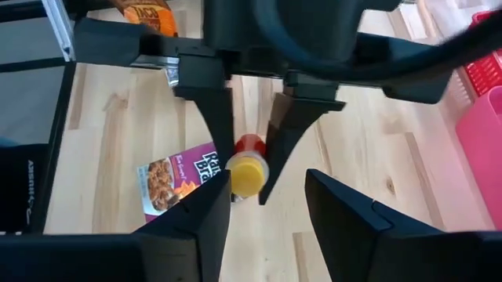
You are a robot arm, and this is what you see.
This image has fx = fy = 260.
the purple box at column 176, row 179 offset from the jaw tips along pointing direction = 165 millimeters
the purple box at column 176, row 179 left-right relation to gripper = left
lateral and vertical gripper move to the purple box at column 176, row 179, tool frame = left 96 millimeters and down 92 millimeters
